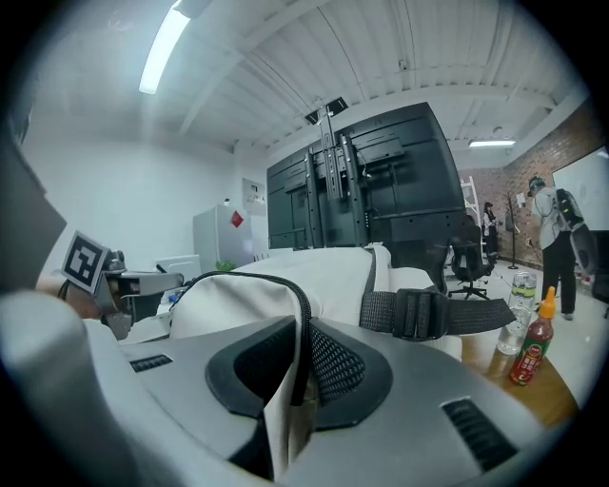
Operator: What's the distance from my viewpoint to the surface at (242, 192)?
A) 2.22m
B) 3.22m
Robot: A
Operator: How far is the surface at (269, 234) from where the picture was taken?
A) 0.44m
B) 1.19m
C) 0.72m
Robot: B
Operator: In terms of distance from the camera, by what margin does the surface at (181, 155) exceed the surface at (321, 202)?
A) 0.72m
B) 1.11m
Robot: A
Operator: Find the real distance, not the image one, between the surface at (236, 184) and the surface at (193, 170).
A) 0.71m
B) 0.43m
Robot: A
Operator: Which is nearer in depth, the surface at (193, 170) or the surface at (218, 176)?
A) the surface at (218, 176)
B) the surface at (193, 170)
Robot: B
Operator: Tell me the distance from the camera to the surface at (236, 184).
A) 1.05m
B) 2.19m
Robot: B
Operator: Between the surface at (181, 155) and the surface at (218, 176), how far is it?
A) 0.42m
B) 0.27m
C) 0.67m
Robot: C
